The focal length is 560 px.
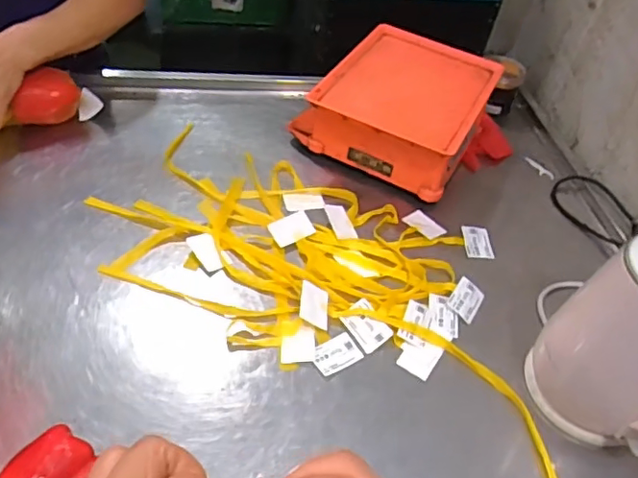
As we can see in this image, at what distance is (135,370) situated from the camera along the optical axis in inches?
25.21

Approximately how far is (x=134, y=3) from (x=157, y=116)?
0.206 m

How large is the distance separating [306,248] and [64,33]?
53.0 centimetres

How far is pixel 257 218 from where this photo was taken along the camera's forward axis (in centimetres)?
83.5

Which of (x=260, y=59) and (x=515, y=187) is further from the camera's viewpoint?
(x=260, y=59)

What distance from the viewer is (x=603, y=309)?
21.97 inches

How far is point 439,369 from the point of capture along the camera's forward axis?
0.669 metres

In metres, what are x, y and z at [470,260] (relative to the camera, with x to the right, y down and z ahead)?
(0.220, 0.031, 0.812)

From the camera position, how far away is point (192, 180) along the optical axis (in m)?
0.883

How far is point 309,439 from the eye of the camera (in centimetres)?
59.7

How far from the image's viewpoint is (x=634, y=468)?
60.4 cm

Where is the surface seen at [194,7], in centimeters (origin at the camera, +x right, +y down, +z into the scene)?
(-39.4, -73.6, 177.2)

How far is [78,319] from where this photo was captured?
67.9 cm

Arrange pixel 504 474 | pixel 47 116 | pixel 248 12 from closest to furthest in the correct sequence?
pixel 504 474 → pixel 47 116 → pixel 248 12

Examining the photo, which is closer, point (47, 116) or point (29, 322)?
point (29, 322)

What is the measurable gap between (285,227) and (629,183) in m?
0.569

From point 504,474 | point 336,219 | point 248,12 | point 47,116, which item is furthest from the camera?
point 248,12

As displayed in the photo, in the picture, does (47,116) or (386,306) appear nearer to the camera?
(386,306)

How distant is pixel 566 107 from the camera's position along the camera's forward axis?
1.075 meters

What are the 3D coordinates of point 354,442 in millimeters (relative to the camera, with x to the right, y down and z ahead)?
(37, 218, 597)

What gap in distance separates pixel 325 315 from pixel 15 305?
1.241 feet

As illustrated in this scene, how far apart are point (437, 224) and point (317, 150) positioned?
23.4 cm

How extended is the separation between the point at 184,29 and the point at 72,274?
4.333 feet
